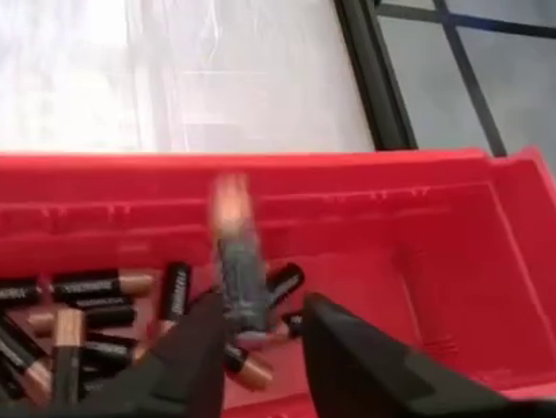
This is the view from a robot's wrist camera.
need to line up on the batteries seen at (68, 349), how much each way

7.8 centimetres left, then 5.6 centimetres down

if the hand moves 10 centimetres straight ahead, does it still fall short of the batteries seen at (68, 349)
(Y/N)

N

